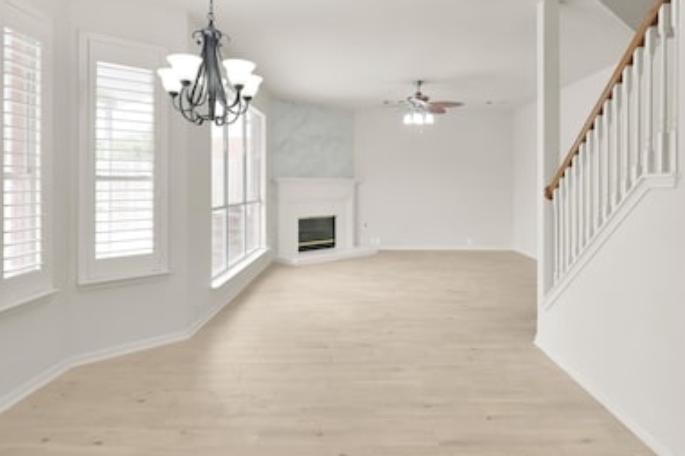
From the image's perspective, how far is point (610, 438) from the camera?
2668 mm

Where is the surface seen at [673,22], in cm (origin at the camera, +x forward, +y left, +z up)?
(240, -166, 103)

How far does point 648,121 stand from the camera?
262 centimetres

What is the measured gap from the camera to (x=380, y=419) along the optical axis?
295 centimetres

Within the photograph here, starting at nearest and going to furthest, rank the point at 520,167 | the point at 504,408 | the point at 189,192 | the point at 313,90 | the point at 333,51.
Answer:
1. the point at 504,408
2. the point at 189,192
3. the point at 333,51
4. the point at 313,90
5. the point at 520,167

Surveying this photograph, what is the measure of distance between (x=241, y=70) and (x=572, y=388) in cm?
293

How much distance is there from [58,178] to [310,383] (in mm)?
2248

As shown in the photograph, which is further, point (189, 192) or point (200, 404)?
point (189, 192)

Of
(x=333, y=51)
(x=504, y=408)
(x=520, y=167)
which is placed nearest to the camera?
(x=504, y=408)

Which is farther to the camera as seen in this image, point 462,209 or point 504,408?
point 462,209

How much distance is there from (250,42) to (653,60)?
12.6ft

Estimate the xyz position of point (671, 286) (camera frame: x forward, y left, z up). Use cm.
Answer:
(237, -158, -28)

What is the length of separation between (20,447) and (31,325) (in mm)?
940

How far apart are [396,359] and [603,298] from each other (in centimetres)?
157

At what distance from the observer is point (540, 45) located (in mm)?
4017

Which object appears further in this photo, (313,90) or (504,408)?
(313,90)

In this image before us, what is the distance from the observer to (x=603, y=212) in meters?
3.14

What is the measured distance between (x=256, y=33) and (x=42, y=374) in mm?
3378

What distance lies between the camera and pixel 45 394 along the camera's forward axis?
339 centimetres

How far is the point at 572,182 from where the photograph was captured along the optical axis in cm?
358

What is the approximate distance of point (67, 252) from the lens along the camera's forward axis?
12.3 ft

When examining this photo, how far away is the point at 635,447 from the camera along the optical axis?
8.44 ft

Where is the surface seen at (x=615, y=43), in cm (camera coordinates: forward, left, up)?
(526, -298, 201)
